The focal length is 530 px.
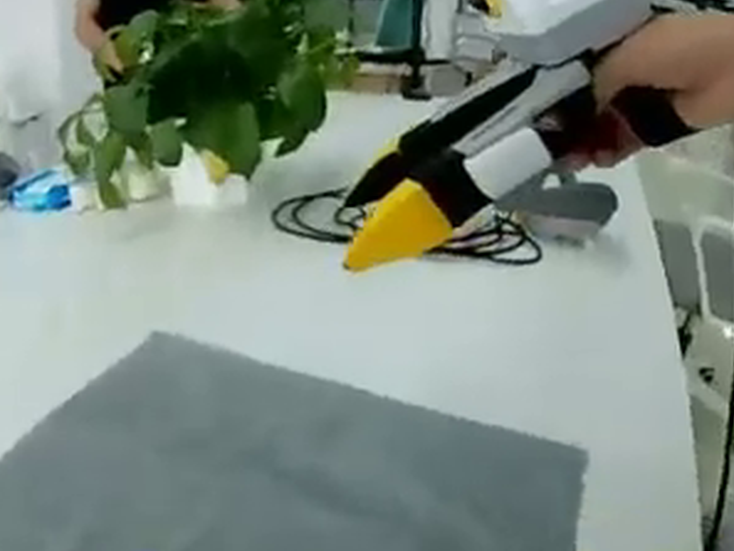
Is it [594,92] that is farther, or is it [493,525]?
[493,525]

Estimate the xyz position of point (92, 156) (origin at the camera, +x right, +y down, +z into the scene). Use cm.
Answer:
(-34.8, -15.6, 58.8)

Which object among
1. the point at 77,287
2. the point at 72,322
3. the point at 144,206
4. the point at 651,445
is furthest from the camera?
the point at 144,206

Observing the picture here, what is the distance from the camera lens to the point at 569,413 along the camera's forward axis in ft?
1.05

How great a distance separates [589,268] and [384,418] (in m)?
0.32

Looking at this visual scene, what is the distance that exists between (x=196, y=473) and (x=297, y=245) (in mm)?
323

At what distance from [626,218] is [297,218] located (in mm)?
440

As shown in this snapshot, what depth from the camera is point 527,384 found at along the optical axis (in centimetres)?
34.9

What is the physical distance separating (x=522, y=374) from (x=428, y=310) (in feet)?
0.36

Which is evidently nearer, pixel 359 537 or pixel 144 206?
pixel 359 537

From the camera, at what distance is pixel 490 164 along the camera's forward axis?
0.21m

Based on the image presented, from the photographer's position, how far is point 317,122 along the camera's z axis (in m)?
0.61

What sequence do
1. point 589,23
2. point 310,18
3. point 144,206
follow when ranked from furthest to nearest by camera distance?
point 144,206
point 310,18
point 589,23

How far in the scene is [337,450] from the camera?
0.29 meters

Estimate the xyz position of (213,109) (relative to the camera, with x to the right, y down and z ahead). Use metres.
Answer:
(-0.176, -0.189, 0.559)

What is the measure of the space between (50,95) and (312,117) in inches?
111.21

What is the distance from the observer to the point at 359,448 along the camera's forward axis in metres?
0.30

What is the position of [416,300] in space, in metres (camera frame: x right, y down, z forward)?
(0.043, 0.021, 0.457)

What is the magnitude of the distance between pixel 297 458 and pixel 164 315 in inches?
8.60

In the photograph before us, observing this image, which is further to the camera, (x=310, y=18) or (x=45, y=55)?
(x=45, y=55)

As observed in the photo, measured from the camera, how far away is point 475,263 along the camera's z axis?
526mm

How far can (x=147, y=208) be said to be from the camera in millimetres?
703

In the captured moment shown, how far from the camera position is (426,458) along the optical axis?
28.9 cm
